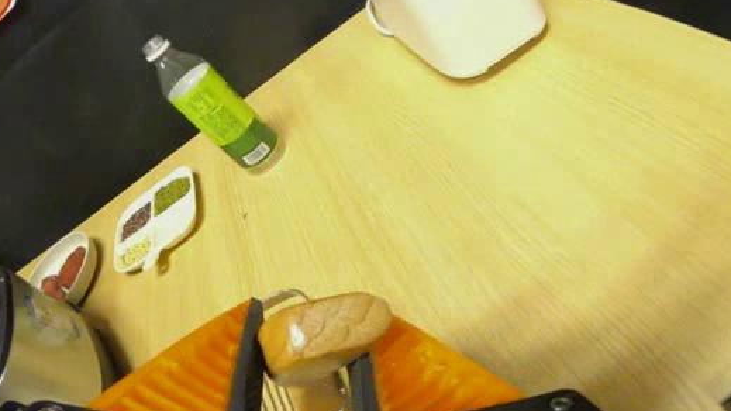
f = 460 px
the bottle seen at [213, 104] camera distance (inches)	17.9
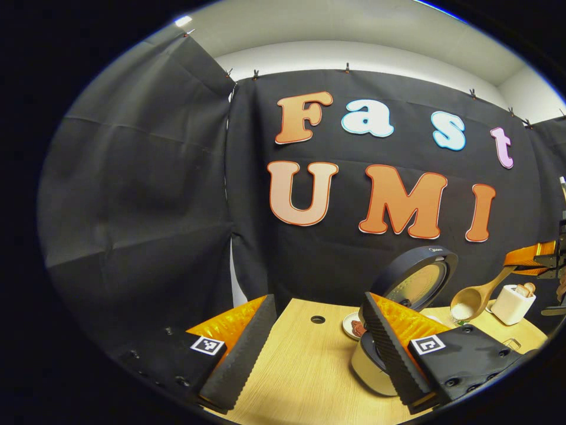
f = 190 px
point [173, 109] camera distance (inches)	21.4
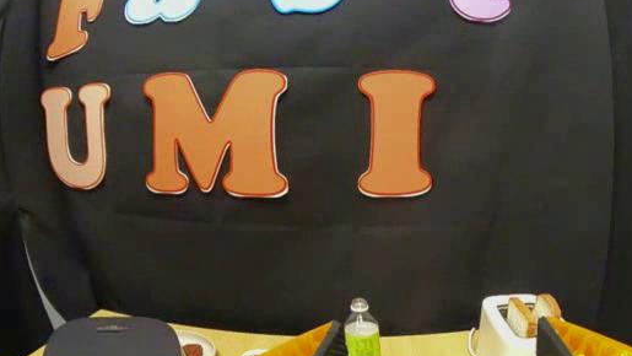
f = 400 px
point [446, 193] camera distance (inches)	34.6
